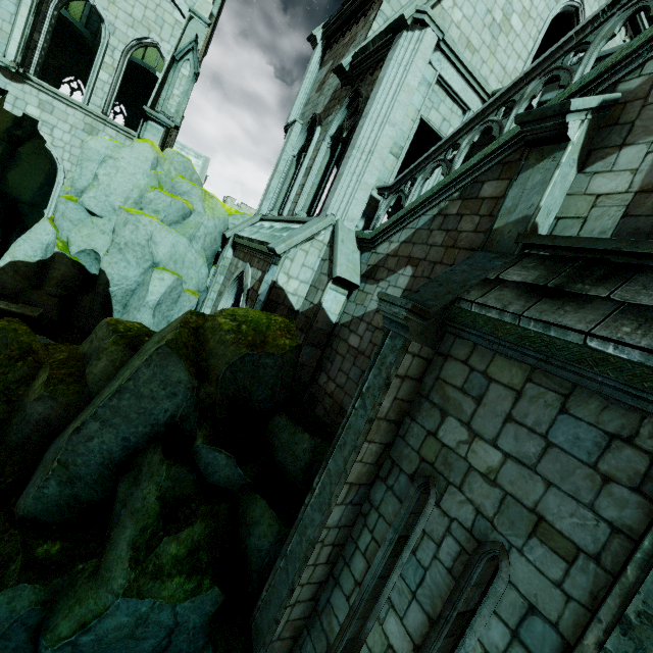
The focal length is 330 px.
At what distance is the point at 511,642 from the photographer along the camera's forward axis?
9.66ft

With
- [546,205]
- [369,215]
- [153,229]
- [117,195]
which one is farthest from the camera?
[117,195]

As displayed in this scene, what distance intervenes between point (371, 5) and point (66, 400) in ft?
50.6

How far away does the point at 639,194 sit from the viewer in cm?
403

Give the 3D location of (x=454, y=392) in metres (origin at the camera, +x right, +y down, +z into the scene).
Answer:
(1.62, 0.83, 4.14)

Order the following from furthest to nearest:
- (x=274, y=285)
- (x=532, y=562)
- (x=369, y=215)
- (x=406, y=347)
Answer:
(x=369, y=215), (x=274, y=285), (x=406, y=347), (x=532, y=562)

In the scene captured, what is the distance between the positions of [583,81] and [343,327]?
607cm

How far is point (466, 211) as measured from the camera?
6.17 m

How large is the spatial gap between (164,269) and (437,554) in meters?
12.2

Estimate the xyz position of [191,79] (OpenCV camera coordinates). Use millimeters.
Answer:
(-5735, -10497, 13852)

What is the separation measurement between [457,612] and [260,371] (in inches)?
183

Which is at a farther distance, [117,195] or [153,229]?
[117,195]

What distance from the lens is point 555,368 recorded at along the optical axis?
10.7 feet

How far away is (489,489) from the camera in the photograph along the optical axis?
11.4ft

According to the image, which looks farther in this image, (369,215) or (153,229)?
(153,229)

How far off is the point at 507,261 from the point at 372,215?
17.2 ft

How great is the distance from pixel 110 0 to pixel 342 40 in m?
11.7

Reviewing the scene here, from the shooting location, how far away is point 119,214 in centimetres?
1246

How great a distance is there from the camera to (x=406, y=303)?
13.2ft

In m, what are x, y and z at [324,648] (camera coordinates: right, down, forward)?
(-0.02, 4.52, 4.58)

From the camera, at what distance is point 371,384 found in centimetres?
459

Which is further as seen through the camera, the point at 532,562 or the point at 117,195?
the point at 117,195

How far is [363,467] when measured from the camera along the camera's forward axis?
4527 millimetres
